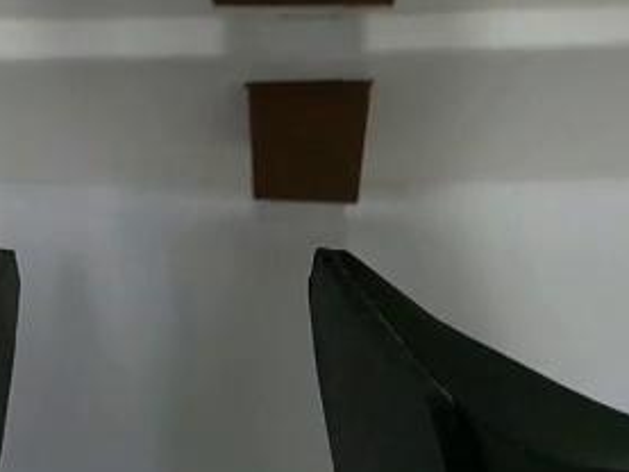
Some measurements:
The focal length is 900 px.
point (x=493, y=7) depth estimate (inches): 5.0
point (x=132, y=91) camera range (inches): 5.7
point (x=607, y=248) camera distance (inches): 7.8
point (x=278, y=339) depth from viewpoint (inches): 7.6
